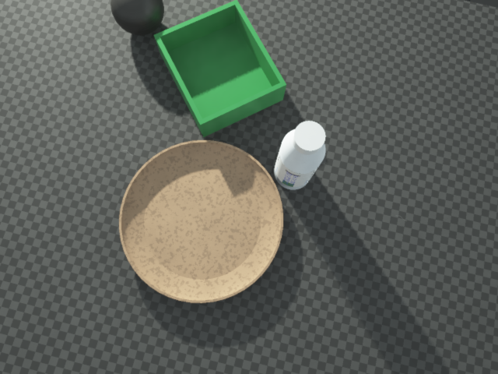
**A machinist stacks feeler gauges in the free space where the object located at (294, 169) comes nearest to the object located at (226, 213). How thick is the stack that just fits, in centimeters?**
about 0.8 cm

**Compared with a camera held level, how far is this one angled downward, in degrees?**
about 76°

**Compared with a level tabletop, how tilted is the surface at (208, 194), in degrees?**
about 0°

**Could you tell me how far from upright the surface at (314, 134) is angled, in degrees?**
about 90°

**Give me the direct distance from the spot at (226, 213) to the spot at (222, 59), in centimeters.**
about 20.7 cm

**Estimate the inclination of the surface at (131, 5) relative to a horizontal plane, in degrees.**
about 35°

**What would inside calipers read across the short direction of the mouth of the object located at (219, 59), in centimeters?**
about 10.5 cm

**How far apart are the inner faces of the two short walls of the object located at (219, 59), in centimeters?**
about 12.3 cm

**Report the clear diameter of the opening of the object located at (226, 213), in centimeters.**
about 18.7 cm

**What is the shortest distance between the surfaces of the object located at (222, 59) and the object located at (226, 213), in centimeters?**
about 1.1 cm

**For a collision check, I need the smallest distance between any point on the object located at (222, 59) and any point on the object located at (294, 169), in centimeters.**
about 6.9 cm

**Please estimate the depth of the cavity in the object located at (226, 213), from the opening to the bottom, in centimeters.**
about 1.5 cm

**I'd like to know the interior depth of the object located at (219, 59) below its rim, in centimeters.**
about 3.6 cm

